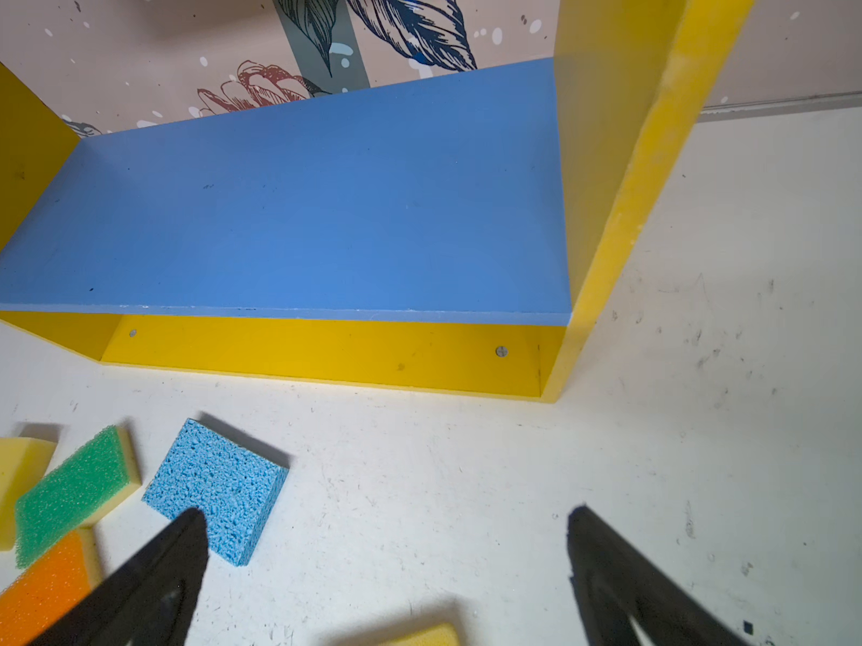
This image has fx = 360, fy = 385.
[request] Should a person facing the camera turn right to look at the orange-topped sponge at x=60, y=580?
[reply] Yes.
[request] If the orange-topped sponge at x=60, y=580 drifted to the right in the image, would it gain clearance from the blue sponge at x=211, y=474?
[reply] No.
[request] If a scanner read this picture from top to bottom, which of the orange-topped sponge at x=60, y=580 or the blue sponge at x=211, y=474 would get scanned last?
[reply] The orange-topped sponge.
